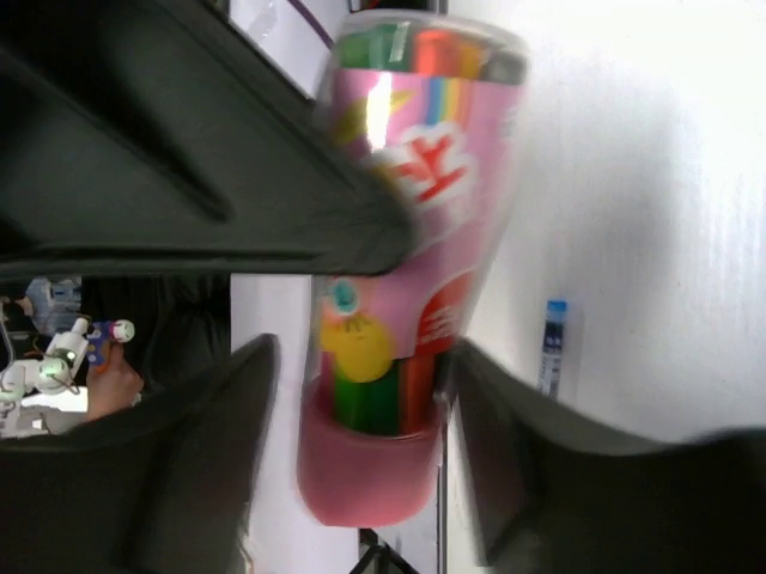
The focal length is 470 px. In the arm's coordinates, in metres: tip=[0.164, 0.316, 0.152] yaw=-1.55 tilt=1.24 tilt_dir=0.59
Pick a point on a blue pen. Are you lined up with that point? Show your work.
Blue pen: pixel (548, 377)
Going straight down, the gripper lands at: (613, 335)
Offset right in the picture ≈ -0.035 m
Offset up in the picture ≈ -0.023 m
Picture right, in the arm's axes = (cos(yaw), sin(yaw)) = (cos(-1.55), sin(-1.55)) = (0.021, -1.000)
Picture up, in the arm's axes = (-sin(yaw), cos(yaw)) = (1.000, 0.021)
Move = offset right * picture right + offset up * picture up = -0.035 * (0.021, -1.000) + (-0.023) * (1.000, 0.021) = (-0.024, 0.035) m
New position = tip + move = (0.164, 0.316) + (-0.024, 0.035) = (0.140, 0.351) m
Distance to move = sqrt((-0.024)^2 + 0.035^2) = 0.042 m
Lined up (within 0.02 m)? 0.042 >= 0.02, so no
